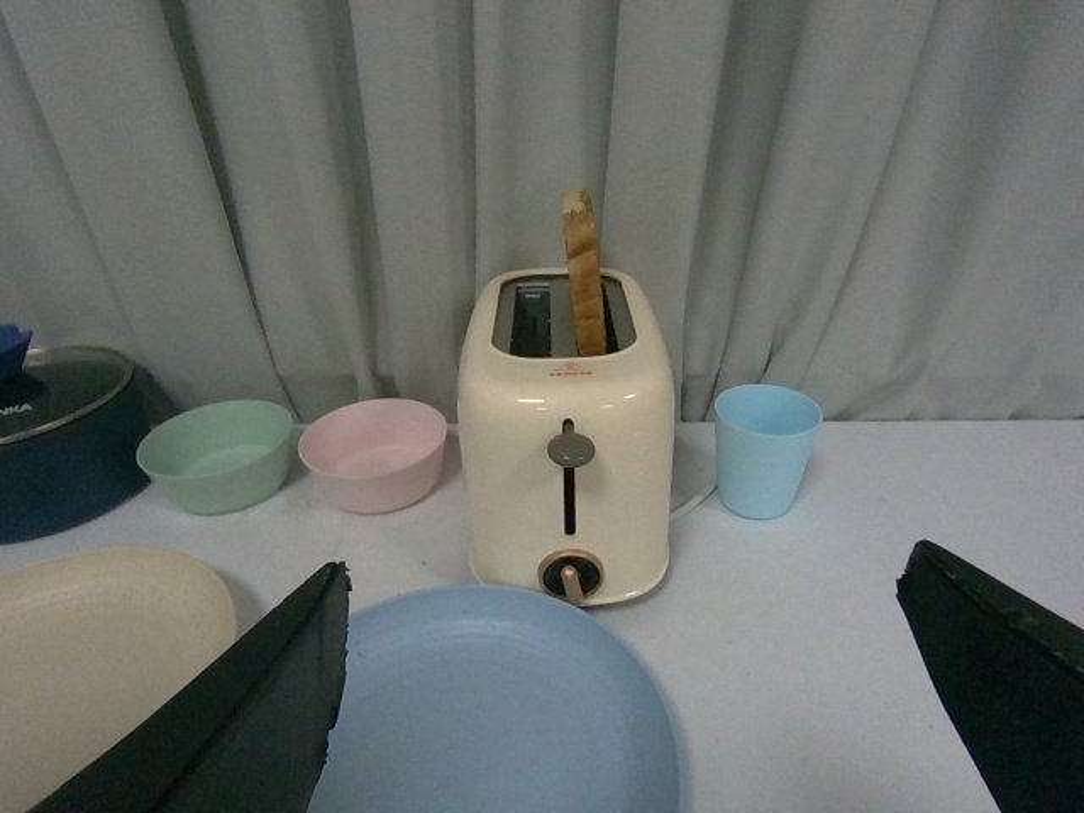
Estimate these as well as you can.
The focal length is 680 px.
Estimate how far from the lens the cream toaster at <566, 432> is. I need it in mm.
approx. 353 mm
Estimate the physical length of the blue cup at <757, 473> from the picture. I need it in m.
approx. 0.101 m
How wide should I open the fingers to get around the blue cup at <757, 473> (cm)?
approx. 6.6 cm
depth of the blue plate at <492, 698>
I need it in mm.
approx. 374 mm
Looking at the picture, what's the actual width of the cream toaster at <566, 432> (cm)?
approx. 12.1 cm
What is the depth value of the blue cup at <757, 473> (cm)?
approx. 48.4 cm
